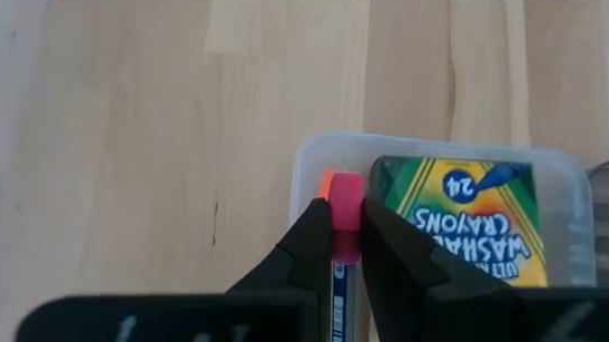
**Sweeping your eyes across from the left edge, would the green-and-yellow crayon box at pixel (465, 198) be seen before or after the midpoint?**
after

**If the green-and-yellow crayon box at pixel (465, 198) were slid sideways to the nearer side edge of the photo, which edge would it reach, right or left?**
right

